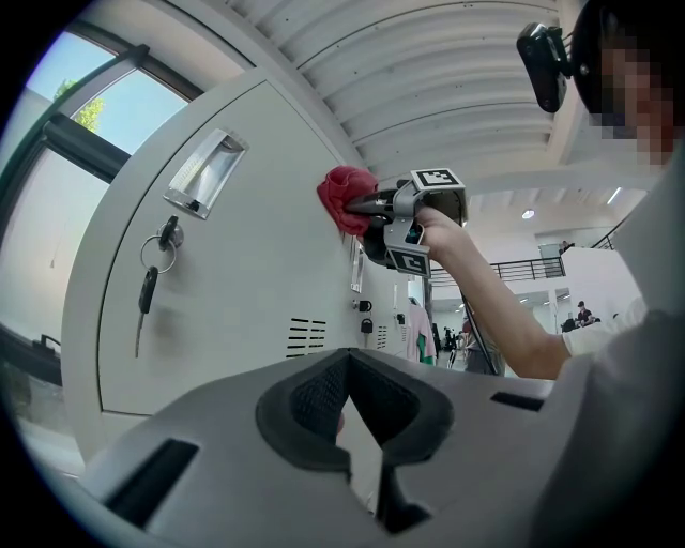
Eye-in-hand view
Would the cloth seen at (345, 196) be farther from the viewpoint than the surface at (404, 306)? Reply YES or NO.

NO

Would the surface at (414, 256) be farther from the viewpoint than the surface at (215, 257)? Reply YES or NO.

YES

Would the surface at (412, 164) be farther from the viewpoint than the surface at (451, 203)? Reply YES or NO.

YES

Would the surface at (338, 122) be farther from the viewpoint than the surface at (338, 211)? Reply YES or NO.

YES

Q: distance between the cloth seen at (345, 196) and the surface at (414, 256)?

15.5 cm

